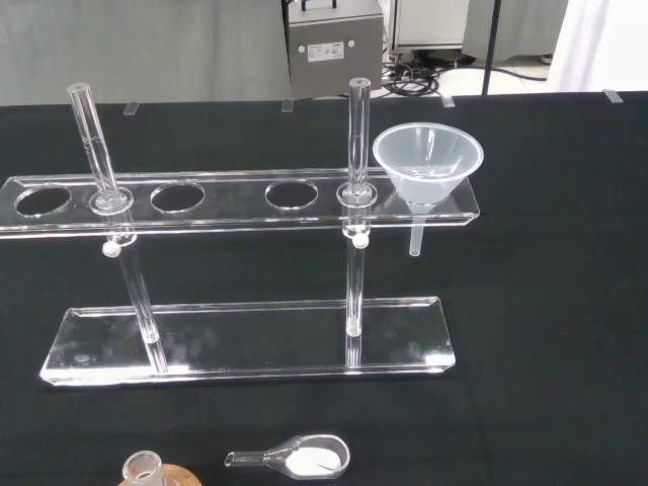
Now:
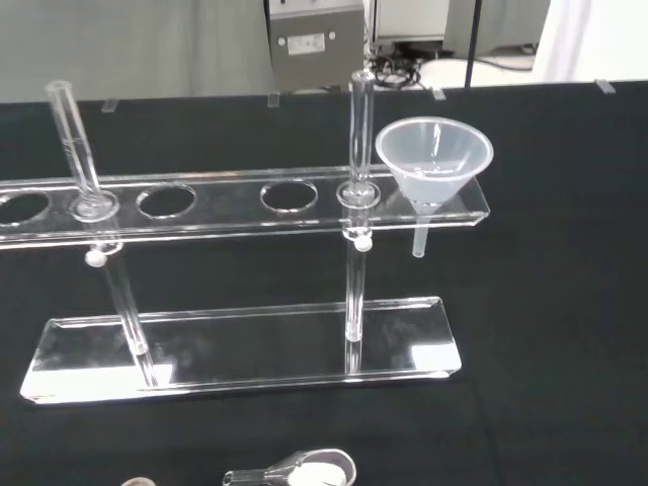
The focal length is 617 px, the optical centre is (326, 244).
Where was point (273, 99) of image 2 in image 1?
[288, 105]
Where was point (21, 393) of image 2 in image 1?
[41, 375]
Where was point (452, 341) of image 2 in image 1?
[447, 339]
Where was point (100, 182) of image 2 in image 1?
[117, 179]
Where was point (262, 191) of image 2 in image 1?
[267, 190]
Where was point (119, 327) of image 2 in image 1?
[134, 317]
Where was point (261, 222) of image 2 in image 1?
[265, 218]
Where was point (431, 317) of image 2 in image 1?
[429, 315]
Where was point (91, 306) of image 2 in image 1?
[108, 297]
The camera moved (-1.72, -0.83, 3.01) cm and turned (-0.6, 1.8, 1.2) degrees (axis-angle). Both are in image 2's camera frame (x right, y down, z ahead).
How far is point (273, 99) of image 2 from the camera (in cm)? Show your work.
In image 1: (288, 105)
Lens distortion: small
Corrected for the turn = (288, 105) rotated by (0.6, -1.8, -1.2) degrees = (265, 99)
Shift in x = 265 - 273 = -8 px, too small to triangulate
Estimated depth ≈ 100.4 cm
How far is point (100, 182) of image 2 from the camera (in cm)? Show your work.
In image 1: (117, 179)
Lens distortion: small
Corrected for the turn = (117, 179) rotated by (0.6, -1.8, -1.2) degrees = (93, 176)
Shift in x = 93 - 100 = -7 px, too small to triangulate
Estimated depth ≈ 50.5 cm
